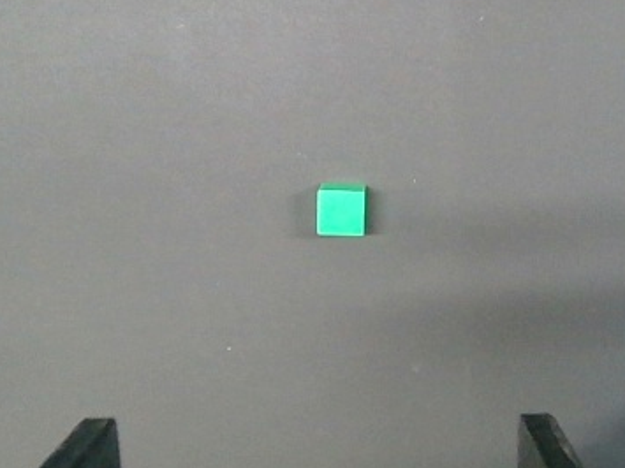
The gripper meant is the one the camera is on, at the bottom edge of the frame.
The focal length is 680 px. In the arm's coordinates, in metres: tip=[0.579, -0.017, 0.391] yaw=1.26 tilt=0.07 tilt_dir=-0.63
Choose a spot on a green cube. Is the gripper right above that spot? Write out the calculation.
Green cube: at (344, 212)
Where the gripper would land: (363, 207)
Gap right in the image ≈ -0.015 m
Gap up in the image ≈ -0.005 m
Image right, in the arm's axes = (cos(yaw), sin(yaw)) = (cos(1.26), sin(1.26)) = (0.306, 0.952)
Image up, in the arm's axes = (-sin(yaw), cos(yaw)) = (-0.952, 0.306)
Move = gap right × image right + gap up × image up = -0.015 × (0.306, 0.952) + (-0.005) × (-0.952, 0.306) = (0.000, -0.016) m
New position = tip + move = (0.579, -0.017) + (0.000, -0.016) = (0.579, -0.033) m
Length of the move = √(0.000² + (-0.016)²) = 0.016 m
Lined up (within 0.02 m)? 0.016 < 0.02, so yes
